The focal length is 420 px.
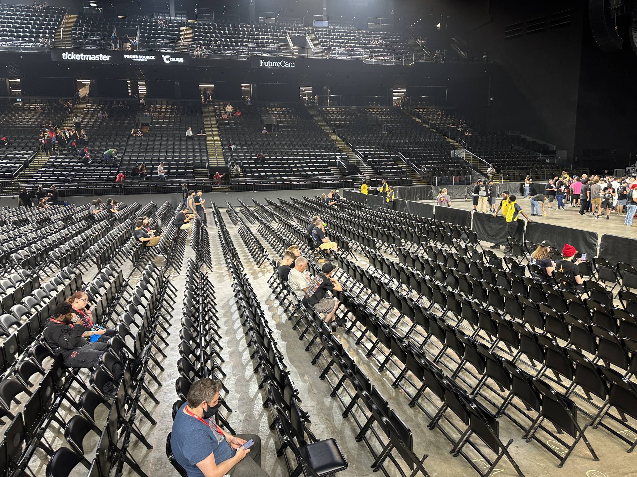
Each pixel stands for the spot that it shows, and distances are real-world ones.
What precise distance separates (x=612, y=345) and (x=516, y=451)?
1618mm

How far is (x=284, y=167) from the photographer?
2677 cm

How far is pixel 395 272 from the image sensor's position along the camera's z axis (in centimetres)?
793

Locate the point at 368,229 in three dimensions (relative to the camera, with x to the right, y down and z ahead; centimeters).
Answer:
(149, -27, 1242)

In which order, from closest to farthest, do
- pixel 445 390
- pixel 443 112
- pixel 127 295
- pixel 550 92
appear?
pixel 445 390, pixel 127 295, pixel 550 92, pixel 443 112

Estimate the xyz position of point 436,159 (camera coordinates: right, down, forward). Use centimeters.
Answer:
(826, -553, 2905)

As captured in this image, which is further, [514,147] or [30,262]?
[514,147]

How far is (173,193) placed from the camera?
23594 millimetres

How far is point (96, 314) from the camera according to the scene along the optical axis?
612 centimetres

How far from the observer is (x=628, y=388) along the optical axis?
3.38 meters

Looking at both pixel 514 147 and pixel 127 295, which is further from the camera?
pixel 514 147

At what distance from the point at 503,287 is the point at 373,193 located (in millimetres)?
16144

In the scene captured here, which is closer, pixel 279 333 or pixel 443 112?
pixel 279 333

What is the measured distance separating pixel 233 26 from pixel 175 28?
457 cm

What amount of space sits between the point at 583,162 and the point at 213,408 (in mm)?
31365

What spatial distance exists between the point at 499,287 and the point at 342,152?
2412 centimetres

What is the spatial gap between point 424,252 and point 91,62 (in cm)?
2543

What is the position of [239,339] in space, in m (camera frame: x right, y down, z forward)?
(-1.17, 1.50, 6.14)

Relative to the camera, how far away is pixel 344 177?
86.0ft

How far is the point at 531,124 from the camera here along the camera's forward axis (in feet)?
101

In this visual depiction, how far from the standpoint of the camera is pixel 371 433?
13.1 feet

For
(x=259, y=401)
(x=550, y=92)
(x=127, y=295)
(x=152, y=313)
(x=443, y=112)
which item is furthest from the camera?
(x=443, y=112)

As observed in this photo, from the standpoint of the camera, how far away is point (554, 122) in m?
28.8
